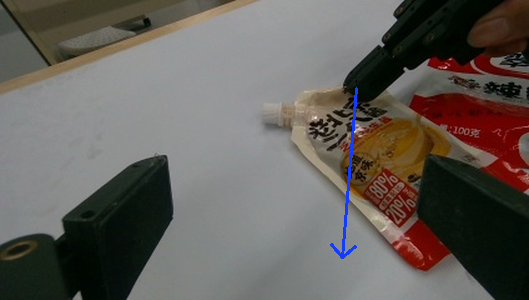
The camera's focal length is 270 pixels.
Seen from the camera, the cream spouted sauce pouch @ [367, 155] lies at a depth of 18.5cm.
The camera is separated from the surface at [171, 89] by 29.4cm.
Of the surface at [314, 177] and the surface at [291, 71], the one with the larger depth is the surface at [291, 71].
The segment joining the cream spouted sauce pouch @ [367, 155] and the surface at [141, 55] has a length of 31.4cm.
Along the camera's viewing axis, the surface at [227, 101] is 27.1cm out.
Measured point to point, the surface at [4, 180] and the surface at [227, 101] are 20.0cm apart.
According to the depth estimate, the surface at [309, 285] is 15.0cm from the camera.
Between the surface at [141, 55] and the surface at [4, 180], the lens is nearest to the surface at [4, 180].
